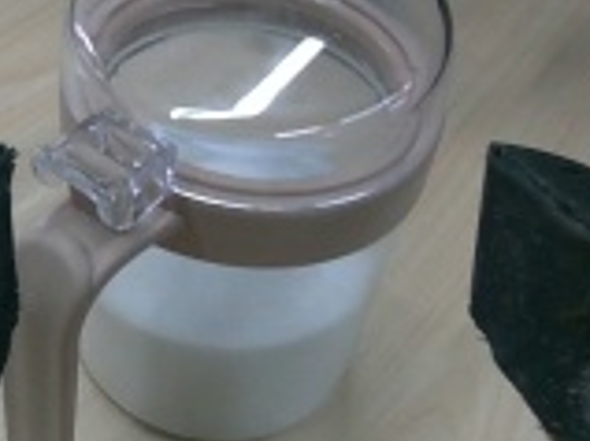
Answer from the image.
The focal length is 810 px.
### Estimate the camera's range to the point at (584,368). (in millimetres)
87

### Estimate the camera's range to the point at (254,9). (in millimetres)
188

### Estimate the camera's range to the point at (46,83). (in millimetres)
290

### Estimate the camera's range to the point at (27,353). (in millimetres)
142

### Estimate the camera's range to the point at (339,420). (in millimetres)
222

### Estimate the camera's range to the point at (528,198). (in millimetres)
94

